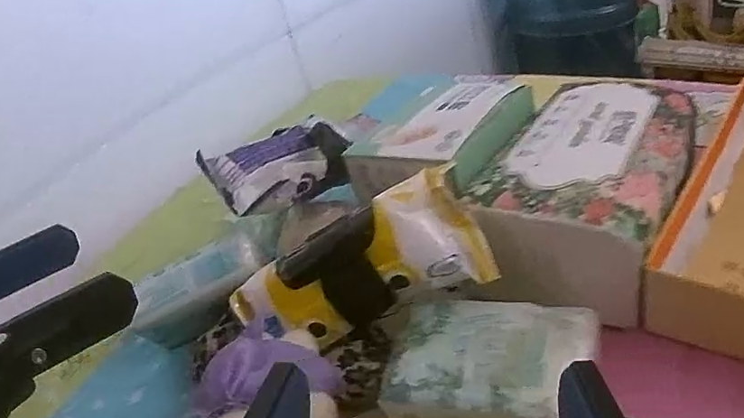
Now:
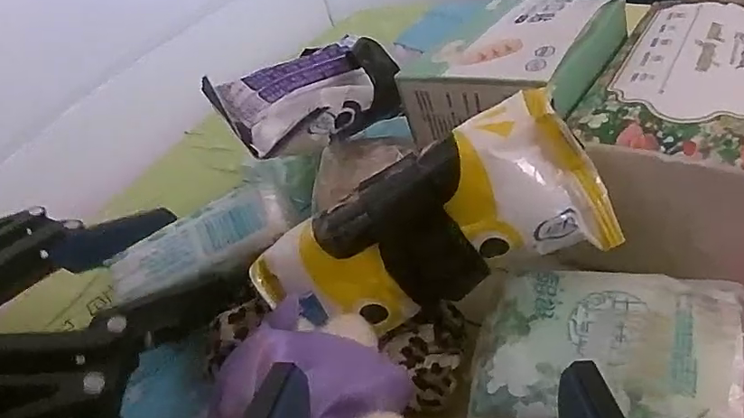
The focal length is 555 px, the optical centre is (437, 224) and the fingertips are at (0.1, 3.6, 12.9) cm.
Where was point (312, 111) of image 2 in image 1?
[278, 181]
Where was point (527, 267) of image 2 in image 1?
[429, 298]
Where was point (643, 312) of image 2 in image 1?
[510, 329]
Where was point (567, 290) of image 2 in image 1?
[457, 314]
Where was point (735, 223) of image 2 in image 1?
[588, 264]
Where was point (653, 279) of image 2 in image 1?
[521, 306]
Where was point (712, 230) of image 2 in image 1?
[573, 269]
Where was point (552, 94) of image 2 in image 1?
[450, 169]
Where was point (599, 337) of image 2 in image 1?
[475, 346]
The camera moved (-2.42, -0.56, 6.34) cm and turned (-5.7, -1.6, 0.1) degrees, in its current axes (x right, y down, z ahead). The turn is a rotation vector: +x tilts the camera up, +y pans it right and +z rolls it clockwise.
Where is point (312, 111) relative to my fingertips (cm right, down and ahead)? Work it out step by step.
Same point in image 1: (278, 181)
Lens distortion: too large to triangulate
Depth by eye ≈ 19.4 cm
Right of the camera ≈ -4.5 cm
Down from the camera ≈ -4.1 cm
Offset = (right, down, depth) - fingertips = (-4.5, -4.1, 19.4) - (0.1, 3.6, 12.9) = (-4.6, -7.7, 6.5) cm
Is that point where the fingertips would close? no
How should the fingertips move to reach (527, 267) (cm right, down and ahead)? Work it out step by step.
Same point in image 1: (429, 298)
Lens distortion: small
With the camera's turn undone = (429, 298) rotated by (5.7, 1.6, -0.1) degrees = (445, 242)
Shift in x = 445 - 527 = -82 px
Pixels from centre = 445 - 437 = 8 px
Depth = (focal length * move right - pixels from centre * move ahead) / shift = (555 * (-2.42) - 8 * 6.34) / (-82) = (-1343.1 - 50.72) / (-82) = -1393.82 / (-82) = 17.0 cm
Right of the camera = (x - centre x) * depth / focal length = (527 - 437) * 17.0 / 555 = 2.8 cm
Down from the camera = (y - centre y) * depth / focal length = (267 - 224) * 17.0 / 555 = 1.3 cm
Offset = (right, down, depth) - fingertips = (2.8, 1.3, 17.0) - (0.1, 3.6, 12.9) = (2.7, -2.3, 4.1) cm
Is that point where the fingertips would close? no
